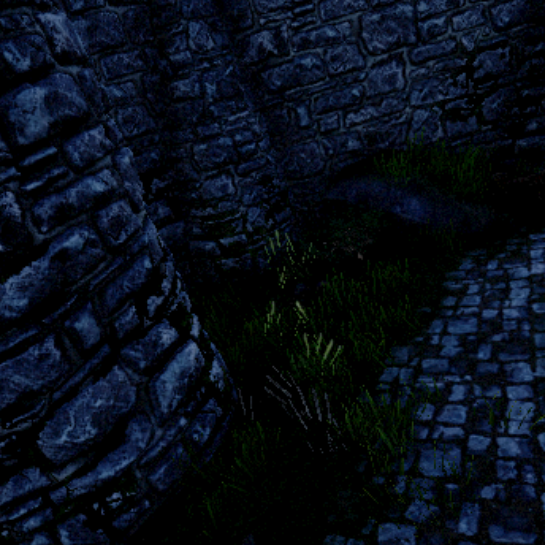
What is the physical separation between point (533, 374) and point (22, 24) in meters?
6.36

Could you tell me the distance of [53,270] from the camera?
181 inches

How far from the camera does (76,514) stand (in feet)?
15.4

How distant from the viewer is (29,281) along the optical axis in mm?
4347

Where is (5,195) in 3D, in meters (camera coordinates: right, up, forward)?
(-2.24, 0.61, 4.30)

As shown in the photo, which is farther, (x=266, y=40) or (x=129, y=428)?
(x=266, y=40)

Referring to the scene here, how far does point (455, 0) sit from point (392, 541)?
11.0 m

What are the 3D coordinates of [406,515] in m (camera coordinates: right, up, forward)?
(1.23, -2.25, 4.42)

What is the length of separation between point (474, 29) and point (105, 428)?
1111 cm

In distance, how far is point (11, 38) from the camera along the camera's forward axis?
4.60 metres

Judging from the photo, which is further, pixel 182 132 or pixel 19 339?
pixel 182 132

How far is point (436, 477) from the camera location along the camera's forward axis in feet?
15.7

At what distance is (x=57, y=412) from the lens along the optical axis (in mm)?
4610

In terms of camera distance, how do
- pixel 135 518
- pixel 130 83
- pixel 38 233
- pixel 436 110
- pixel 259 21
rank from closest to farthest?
pixel 38 233 → pixel 135 518 → pixel 130 83 → pixel 259 21 → pixel 436 110

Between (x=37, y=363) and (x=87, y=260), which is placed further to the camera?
(x=87, y=260)

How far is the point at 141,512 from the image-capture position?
5.03 metres

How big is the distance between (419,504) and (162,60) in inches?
357

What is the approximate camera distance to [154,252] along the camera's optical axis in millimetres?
5987

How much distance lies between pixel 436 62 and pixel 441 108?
0.93 metres

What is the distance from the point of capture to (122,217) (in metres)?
5.46

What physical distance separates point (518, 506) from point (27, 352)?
4.57m

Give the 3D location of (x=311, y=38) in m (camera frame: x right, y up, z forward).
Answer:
(0.76, 4.65, 11.26)

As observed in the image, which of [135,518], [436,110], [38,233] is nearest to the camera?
[38,233]
